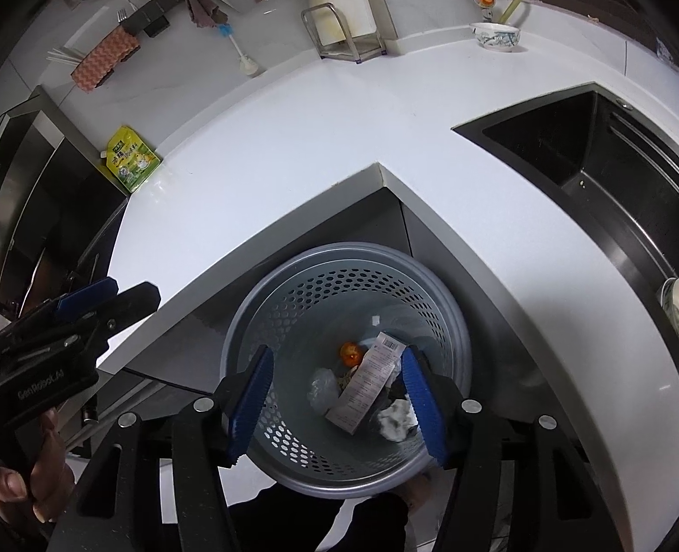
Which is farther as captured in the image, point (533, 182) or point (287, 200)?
point (287, 200)

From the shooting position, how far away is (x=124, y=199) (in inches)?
21.99

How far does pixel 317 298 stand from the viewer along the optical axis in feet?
1.204

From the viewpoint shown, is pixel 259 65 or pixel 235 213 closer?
pixel 235 213

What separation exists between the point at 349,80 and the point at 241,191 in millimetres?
308

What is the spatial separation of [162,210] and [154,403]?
37.9cm

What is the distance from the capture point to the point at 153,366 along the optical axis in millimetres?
367

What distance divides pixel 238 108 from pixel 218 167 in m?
0.293

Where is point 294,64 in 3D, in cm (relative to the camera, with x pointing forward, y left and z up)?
(57.6, 12.2, 58.4)

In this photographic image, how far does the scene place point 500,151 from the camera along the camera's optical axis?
21.2 centimetres

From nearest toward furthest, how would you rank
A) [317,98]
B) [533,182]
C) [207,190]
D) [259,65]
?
[533,182] → [207,190] → [317,98] → [259,65]

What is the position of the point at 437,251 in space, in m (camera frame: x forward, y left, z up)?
(0.309, -0.116, 0.029)

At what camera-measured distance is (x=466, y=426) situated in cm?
6.6

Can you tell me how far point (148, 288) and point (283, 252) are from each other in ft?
0.633

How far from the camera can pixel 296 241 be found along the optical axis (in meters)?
0.305

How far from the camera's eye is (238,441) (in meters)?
0.068

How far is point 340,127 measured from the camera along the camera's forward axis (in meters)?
0.317

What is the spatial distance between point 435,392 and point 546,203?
19.0cm

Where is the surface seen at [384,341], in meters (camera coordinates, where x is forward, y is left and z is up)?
(0.463, -0.079, -0.114)

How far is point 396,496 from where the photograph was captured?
0.609 m

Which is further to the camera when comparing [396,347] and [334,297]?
[396,347]

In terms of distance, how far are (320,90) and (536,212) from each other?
434 mm

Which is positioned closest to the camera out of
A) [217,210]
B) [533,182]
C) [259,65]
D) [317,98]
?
[533,182]
